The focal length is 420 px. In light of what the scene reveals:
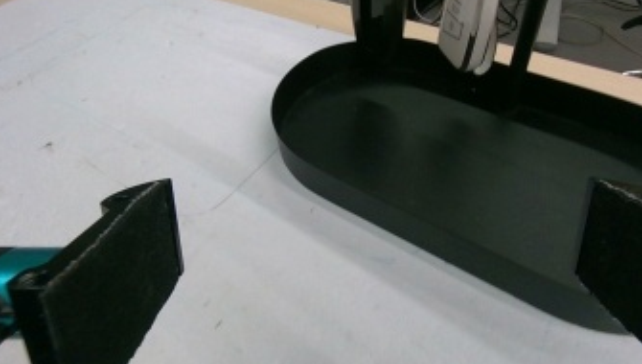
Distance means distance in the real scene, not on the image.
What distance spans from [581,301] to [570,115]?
155 mm

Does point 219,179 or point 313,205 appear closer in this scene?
point 313,205

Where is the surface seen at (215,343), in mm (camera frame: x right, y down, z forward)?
(-55, 85, 219)

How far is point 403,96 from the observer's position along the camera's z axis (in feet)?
1.089

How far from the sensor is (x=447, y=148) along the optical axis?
11.46 inches

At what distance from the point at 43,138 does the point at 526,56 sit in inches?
14.48

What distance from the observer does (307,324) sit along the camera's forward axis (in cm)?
22.1

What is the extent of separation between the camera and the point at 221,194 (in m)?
0.286

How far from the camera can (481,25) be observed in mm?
237

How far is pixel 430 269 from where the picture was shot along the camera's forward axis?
236 mm

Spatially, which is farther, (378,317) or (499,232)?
(499,232)

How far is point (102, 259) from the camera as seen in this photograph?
0.219 feet

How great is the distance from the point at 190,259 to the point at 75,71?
26.3 centimetres

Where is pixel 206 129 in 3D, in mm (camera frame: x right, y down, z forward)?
(-91, -42, 331)

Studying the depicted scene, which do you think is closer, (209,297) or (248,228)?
(209,297)

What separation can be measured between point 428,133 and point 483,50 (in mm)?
71

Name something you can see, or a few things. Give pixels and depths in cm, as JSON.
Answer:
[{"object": "key fob", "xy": [470, 10], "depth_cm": 23.4}]

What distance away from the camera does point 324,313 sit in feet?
0.736
